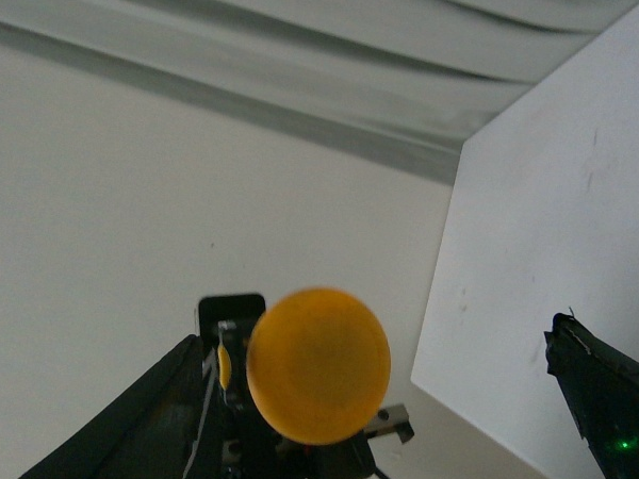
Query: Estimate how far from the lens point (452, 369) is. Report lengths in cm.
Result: 64.7 cm.
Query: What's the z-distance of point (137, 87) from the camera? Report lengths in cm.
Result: 79.8 cm.
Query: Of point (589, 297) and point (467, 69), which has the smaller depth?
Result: Point (589, 297).
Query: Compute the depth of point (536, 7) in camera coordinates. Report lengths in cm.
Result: 46.0 cm.
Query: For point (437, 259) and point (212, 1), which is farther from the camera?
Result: Point (437, 259).
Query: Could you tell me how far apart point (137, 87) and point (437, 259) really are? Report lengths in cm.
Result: 66.1 cm.
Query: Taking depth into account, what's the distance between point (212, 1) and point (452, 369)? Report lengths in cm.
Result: 62.4 cm.
